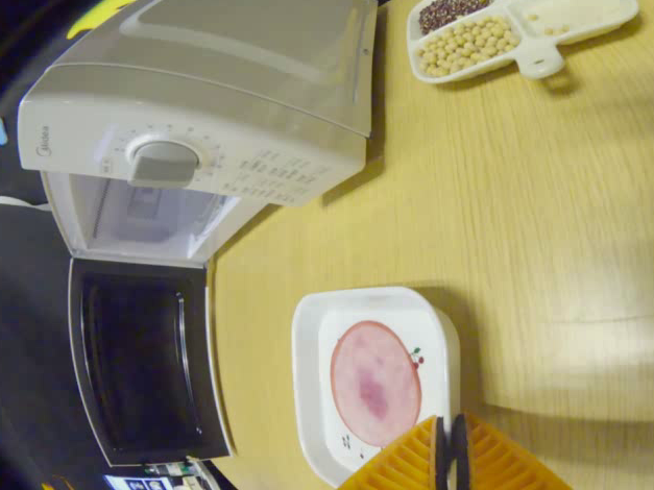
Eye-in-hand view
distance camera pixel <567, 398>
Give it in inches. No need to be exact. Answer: 4 in.
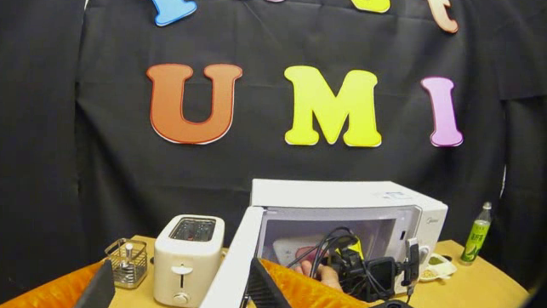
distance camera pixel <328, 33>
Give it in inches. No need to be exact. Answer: 35 in.
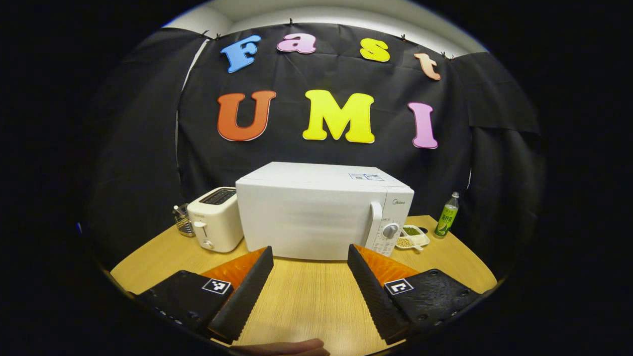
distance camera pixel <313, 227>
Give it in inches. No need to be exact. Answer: 13 in.
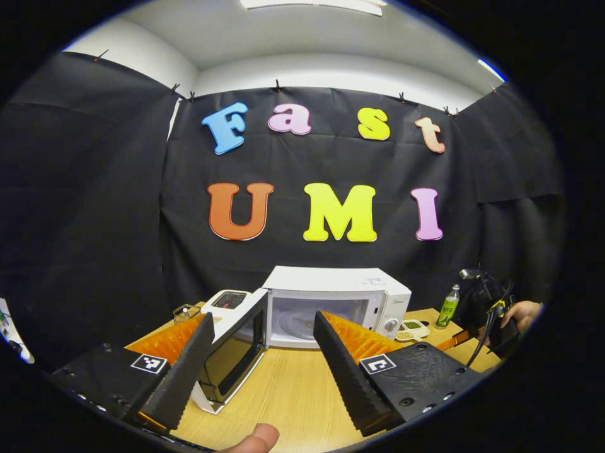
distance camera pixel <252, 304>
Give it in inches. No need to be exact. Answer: 17 in.
